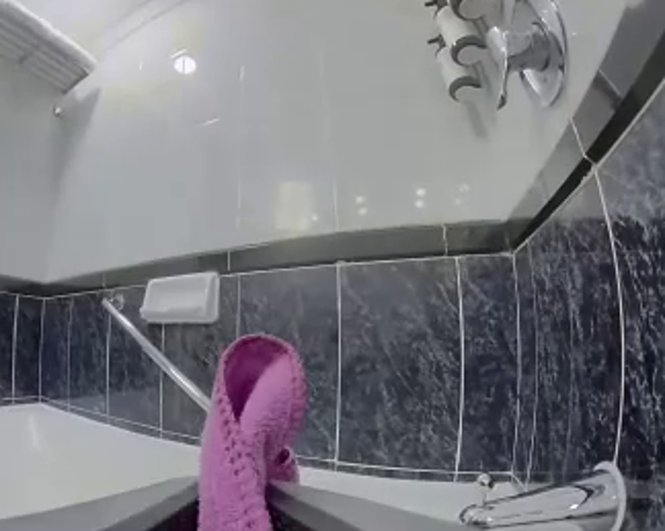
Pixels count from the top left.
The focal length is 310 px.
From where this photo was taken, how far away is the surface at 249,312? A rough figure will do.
Approximately 665 mm.
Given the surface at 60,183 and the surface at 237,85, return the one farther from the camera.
I think the surface at 60,183.
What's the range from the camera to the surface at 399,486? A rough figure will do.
Looks like 505 mm.
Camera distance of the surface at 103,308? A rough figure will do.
The camera is 767 mm from the surface at 103,308.
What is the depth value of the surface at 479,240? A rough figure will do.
600 mm.
